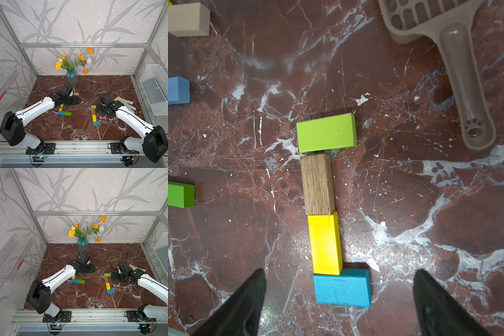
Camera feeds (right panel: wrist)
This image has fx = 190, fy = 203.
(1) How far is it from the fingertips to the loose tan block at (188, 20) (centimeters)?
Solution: 32.4
